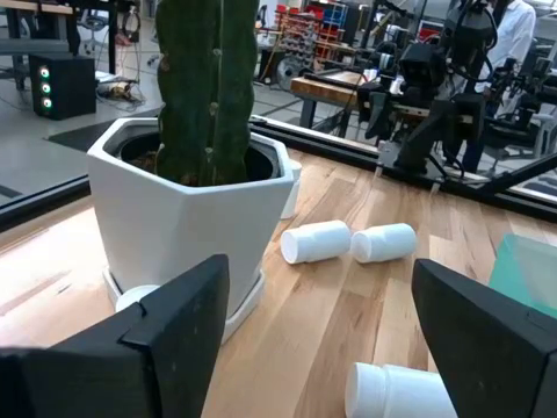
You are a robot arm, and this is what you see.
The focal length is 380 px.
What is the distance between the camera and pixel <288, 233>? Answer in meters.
approximately 0.393m
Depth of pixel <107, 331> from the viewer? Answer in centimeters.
approximately 6.3cm
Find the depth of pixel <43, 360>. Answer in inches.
approximately 1.5in
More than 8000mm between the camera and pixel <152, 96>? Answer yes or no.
no
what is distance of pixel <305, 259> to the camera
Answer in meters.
approximately 0.393m
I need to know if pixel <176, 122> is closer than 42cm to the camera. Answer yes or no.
yes
